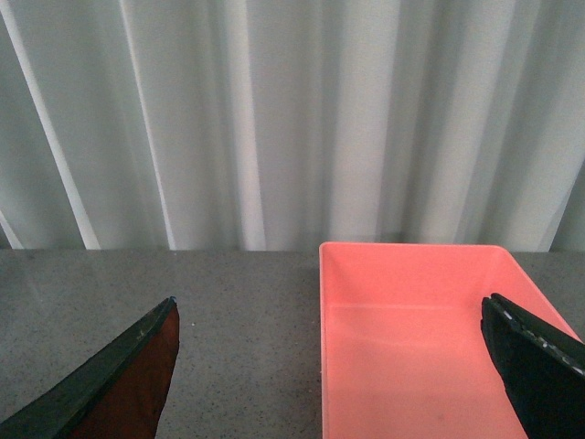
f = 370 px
- Estimate how far from the lens the spot at pixel column 417, row 302 is.
Options: 20.5 in | 39.5 in
- 20.5 in
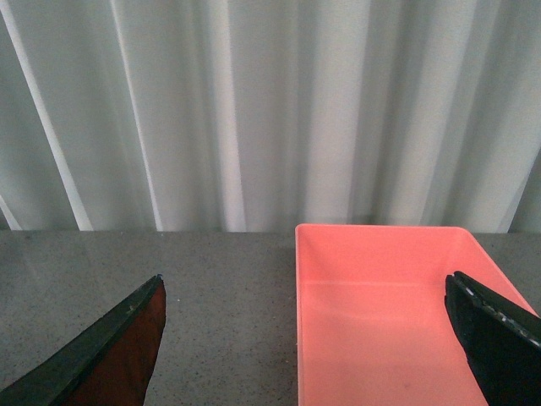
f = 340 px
- Estimate how far from the lens the spot at pixel column 105, row 30 is.
Options: 20.5 in | 40.1 in
- 20.5 in
